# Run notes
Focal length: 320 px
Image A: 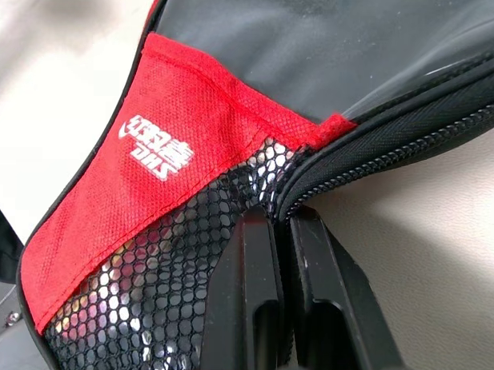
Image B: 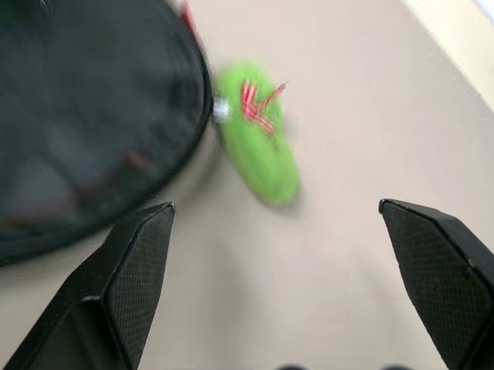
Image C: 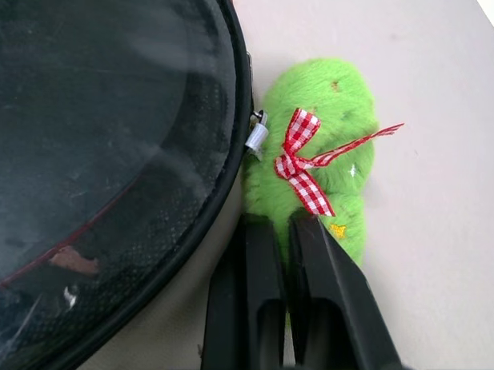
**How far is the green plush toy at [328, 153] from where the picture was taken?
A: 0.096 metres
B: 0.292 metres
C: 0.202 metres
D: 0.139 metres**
A

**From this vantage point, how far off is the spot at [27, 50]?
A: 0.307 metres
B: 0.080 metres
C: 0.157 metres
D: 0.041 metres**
B

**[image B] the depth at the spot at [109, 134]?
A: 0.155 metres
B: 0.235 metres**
A

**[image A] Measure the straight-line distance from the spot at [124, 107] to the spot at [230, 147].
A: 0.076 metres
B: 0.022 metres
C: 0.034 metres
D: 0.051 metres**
D

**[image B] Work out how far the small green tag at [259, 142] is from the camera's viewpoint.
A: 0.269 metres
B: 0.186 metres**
B

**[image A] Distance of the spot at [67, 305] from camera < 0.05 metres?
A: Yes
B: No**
B

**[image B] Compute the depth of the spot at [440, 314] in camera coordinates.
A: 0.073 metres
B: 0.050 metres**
A

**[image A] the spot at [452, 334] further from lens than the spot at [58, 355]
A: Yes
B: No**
B

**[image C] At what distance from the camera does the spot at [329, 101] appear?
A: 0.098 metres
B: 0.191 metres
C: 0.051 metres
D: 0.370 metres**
A

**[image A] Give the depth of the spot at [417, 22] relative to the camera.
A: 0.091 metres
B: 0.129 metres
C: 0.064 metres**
A

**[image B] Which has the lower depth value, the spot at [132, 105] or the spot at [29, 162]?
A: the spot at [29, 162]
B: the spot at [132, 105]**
A

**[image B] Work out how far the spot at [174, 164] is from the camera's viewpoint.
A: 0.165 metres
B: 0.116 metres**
A

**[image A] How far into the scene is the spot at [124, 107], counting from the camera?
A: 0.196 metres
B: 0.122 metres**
B

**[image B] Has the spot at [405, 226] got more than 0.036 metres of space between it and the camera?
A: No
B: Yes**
B

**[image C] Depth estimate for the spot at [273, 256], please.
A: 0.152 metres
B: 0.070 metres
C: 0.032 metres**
B

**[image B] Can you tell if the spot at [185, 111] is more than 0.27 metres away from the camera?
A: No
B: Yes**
A

